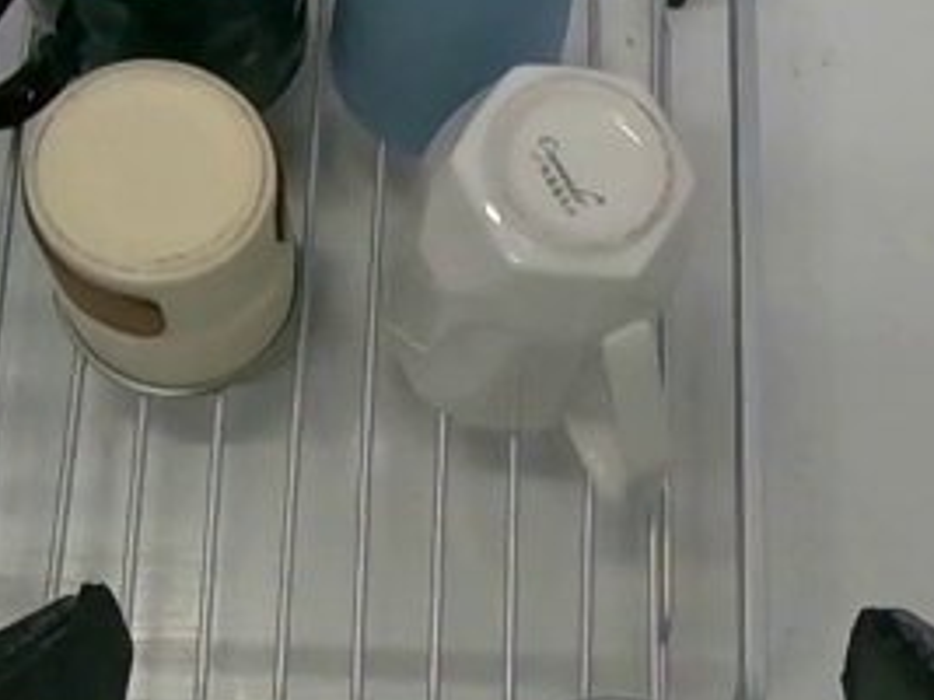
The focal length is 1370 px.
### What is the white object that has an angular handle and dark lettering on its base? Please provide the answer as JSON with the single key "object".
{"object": "mug"}

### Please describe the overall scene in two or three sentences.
Several pieces of drinkware and other items rest on a metal wire rack above a pale surface, including a faceted white mug and a cream-coloured cup, both with their bases facing up. Part of a blue object and a dark green object are visible along the top edge. The dark tips of a gripper appear in the two lower corners.

### For this image, determine the depth of the dish rack near (439, 600). Use a full sentence.
The range from the camera to the dish rack near (439, 600) is 47.3 cm.

### Looking at the picture, what's the actual width of the cream mug near (162, 222)? Use a full sentence.
The span of the cream mug near (162, 222) from edge to edge is 6.1 cm.

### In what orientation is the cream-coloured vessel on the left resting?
Upside down

